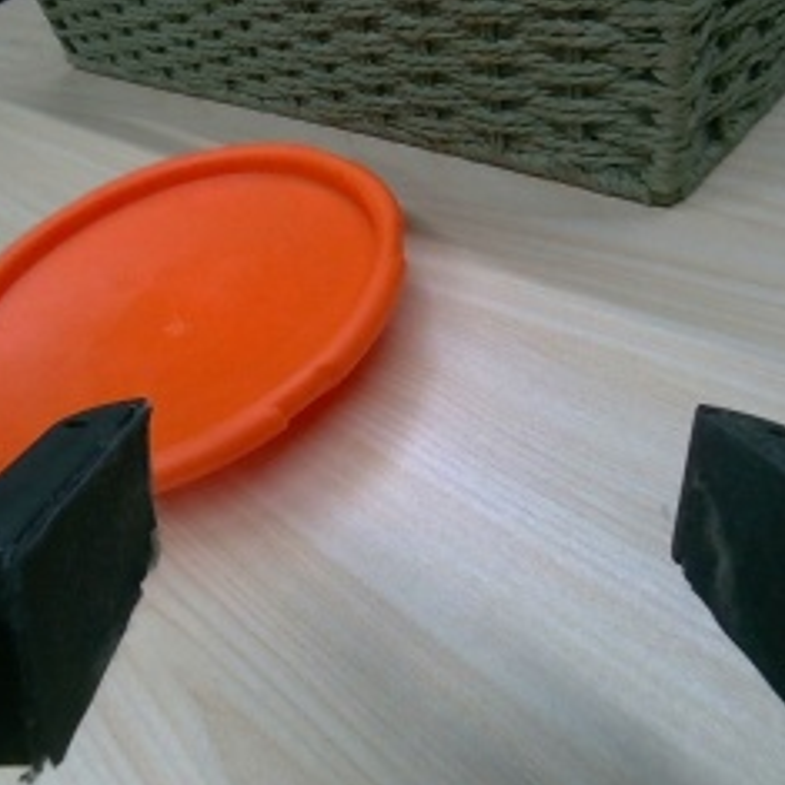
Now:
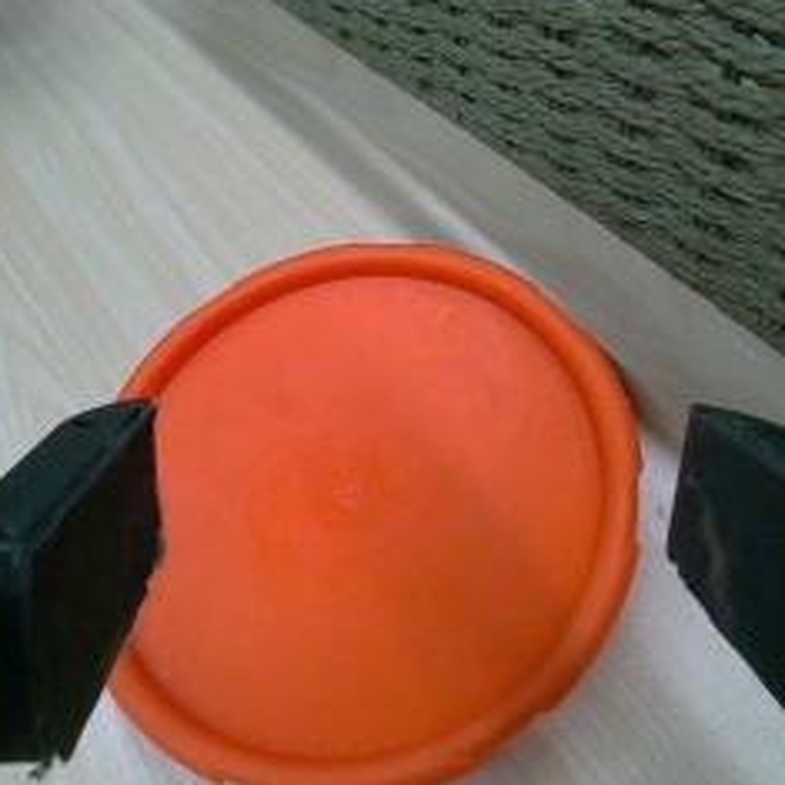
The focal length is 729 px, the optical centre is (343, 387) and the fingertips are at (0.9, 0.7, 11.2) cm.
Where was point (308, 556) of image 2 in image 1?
[144, 372]
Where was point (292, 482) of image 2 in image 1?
[123, 333]
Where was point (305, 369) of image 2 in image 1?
[129, 257]
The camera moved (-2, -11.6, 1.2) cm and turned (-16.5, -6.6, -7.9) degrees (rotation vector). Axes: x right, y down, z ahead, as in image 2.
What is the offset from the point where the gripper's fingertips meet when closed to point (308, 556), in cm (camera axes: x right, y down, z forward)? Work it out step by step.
Match in image 1: (144, 372)
Lens distortion: small
With the camera's turn undone = (144, 372) rotated by (16.5, 6.6, 7.9) degrees = (243, 135)
Shift in y = 135 - 556 = -421 px
Pixels from centre = 135 - 387 = -252 px
Depth = (focal length × move down - pixels from centre × move ahead) / shift = (729 × (-11.6) - (-252) × 1.2) / (-421) = (-8456.4 - (-302.4)) / (-421) = -8154 / (-421) = 19.4 cm
Right of the camera = (x - centre x) × depth / focal length = (308 - 343) × 19.4 / 729 = -0.9 cm
Down from the camera = (y - centre y) × depth / focal length = (556 - 387) × 19.4 / 729 = 4.5 cm
Offset = (right, down, depth) - fingertips = (-0.9, 4.5, 19.4) - (0.9, 0.7, 11.2) = (-1.8, 3.8, 8.2) cm
Between the fingers? no
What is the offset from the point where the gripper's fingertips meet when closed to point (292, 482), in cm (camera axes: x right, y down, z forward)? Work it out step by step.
Match in image 1: (123, 333)
Lens distortion: small
With the camera's turn undone = (123, 333) rotated by (16.5, 6.6, 7.9) degrees = (225, 90)
Shift in y = 90 - 482 = -392 px
Pixels from centre = 90 - 387 = -297 px
Depth = (focal length × move down - pixels from centre × move ahead) / shift = (729 × (-11.6) - (-297) × 1.2) / (-392) = (-8456.4 - (-356.4)) / (-392) = -8100 / (-392) = 20.7 cm
Right of the camera = (x - centre x) × depth / focal length = (292 - 343) × 20.7 / 729 = -1.4 cm
Down from the camera = (y - centre y) × depth / focal length = (482 - 387) × 20.7 / 729 = 2.7 cm
Offset = (right, down, depth) - fingertips = (-1.4, 2.7, 20.7) - (0.9, 0.7, 11.2) = (-2.3, 2.0, 9.5) cm
Between the fingers? no
